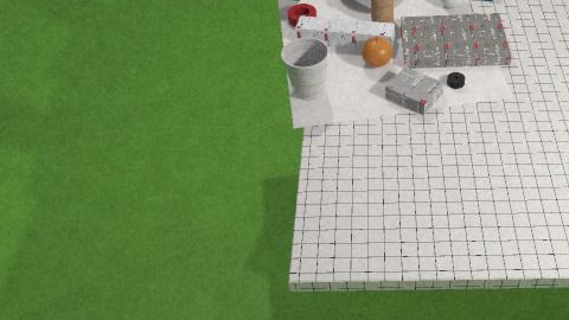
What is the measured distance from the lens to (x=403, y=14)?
4.335 feet

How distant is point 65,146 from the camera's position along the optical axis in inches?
81.46

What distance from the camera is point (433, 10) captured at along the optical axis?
1.321m

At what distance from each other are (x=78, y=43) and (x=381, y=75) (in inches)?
61.33

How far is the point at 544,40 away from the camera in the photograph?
47.79 inches

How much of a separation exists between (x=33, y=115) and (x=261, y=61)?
755 mm

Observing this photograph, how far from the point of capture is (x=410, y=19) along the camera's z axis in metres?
1.273

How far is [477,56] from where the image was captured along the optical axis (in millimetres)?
1175

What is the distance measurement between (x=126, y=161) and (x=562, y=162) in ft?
4.445

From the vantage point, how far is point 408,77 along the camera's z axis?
3.766ft

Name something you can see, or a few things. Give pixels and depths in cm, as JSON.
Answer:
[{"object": "box", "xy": [344, 31], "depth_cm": 124.4}]

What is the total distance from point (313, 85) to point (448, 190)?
31.4 centimetres

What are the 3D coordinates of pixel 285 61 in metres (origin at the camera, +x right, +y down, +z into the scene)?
(0.001, -0.175, 1.122)

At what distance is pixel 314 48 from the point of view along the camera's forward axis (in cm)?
116.7

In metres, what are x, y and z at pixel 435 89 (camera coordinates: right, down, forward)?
(0.272, -0.127, 1.118)
